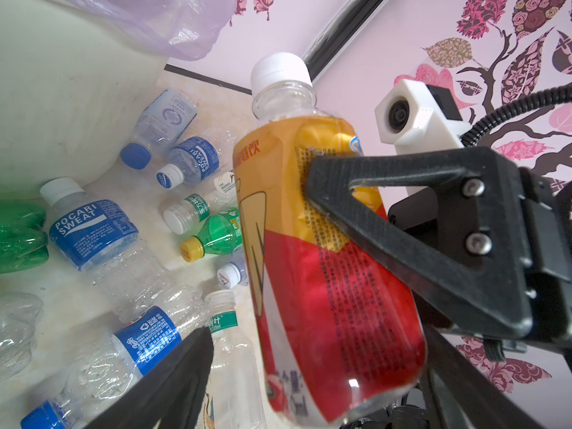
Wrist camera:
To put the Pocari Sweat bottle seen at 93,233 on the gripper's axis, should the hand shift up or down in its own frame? down
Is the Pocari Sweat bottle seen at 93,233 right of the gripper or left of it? left
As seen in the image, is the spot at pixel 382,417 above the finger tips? no
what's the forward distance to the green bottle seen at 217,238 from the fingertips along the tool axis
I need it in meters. around 0.234 meters
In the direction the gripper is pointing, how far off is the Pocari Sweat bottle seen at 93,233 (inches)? around 5.7 inches
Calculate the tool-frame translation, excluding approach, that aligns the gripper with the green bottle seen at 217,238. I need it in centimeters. left by 13.3 centimeters, then down by 11.3 centimeters
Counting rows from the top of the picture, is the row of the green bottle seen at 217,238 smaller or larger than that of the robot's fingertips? smaller
